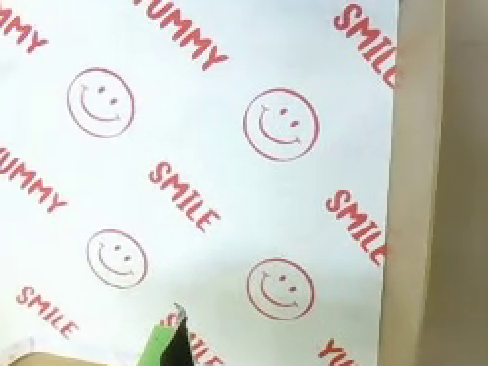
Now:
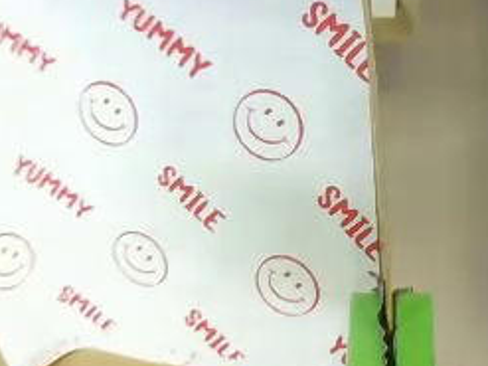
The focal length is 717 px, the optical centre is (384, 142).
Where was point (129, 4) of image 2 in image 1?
moved
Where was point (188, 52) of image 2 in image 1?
moved
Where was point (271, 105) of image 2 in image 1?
moved
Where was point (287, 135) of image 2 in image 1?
moved
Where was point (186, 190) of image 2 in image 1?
moved
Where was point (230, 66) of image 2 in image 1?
moved
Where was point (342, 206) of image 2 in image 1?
moved
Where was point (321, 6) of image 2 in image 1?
moved
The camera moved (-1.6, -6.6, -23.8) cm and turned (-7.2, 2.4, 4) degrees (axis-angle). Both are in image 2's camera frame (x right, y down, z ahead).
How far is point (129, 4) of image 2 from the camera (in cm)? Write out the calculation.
Match in image 1: it moved, so can't triangulate
Depth by eye ≈ 14.0 cm
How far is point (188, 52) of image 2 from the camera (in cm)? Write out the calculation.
Match in image 1: it moved, so can't triangulate
Depth by eye ≈ 14.3 cm
